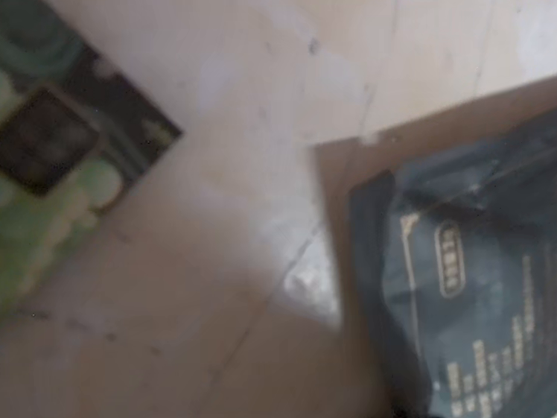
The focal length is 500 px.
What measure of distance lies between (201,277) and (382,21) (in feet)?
0.148

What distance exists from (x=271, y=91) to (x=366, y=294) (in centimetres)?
3.6

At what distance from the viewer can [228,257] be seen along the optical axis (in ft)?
0.259

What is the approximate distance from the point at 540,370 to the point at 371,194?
0.063 meters

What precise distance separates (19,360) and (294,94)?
1.86 inches

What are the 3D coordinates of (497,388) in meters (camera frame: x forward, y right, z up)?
(0.102, 0.046, -0.036)

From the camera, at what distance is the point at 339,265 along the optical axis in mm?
86

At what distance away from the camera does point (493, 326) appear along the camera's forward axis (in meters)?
0.097

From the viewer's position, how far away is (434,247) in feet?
0.284

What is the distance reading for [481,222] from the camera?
89mm

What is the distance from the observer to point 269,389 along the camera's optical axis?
0.293 ft

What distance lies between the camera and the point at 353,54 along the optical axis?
0.247ft

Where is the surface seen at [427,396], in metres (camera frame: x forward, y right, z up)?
(0.095, 0.029, -0.033)

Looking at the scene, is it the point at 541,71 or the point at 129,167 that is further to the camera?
the point at 541,71

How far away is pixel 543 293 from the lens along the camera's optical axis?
0.100 metres

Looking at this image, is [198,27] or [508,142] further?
[508,142]

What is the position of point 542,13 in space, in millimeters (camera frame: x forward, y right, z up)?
(85, 50, 35)

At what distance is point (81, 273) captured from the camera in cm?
7.3
